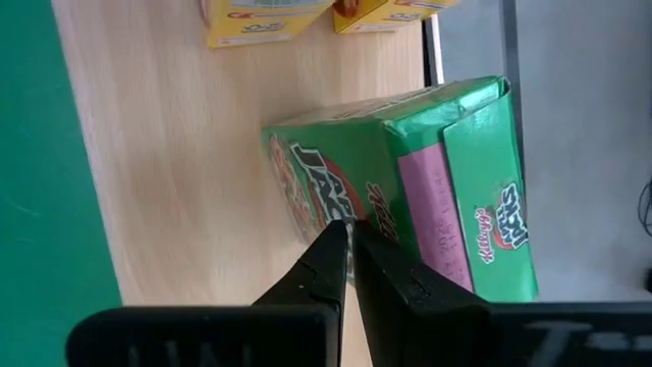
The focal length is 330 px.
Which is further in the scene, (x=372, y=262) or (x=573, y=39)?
(x=573, y=39)

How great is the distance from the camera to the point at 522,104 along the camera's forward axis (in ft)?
4.633

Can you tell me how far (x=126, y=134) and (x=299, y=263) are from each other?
131 mm

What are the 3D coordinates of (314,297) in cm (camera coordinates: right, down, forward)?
(-0.2, 2.1, 6.1)

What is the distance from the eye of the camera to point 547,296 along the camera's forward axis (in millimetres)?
1668

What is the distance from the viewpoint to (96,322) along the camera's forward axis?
0.115ft

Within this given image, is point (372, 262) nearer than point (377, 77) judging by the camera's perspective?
Yes

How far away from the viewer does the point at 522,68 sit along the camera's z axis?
1387 mm

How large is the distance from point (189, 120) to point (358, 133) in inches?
4.44

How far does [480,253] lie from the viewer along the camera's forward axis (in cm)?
8.9

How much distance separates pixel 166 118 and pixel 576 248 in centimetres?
208.4

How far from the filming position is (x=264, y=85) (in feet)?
0.594

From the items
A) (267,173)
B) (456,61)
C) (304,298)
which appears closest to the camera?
(304,298)

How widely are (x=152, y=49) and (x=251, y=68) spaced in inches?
1.87

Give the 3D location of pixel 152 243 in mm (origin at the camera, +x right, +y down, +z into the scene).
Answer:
(-89, 31, 173)

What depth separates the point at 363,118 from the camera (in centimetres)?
8.9

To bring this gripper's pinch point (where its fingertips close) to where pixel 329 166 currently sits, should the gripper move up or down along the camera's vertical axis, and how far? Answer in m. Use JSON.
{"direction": "up", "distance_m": 0.024}

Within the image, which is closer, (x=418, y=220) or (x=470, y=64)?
(x=418, y=220)

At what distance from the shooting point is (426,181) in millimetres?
80

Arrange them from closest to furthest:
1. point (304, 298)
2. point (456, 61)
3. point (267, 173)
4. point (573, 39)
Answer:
point (304, 298)
point (267, 173)
point (456, 61)
point (573, 39)

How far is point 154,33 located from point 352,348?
8.81 inches

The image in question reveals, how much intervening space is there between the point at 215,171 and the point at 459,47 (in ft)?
4.336

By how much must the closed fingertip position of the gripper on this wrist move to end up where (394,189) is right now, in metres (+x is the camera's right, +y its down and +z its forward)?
(0.007, -0.017, -0.025)

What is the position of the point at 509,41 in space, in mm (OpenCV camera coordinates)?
(753, -572, 1342)

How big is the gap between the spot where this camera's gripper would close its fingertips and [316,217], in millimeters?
41

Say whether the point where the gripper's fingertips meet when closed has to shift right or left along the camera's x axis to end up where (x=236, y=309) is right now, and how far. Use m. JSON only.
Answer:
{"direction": "left", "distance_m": 0.020}

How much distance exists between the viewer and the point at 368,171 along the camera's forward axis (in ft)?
0.304
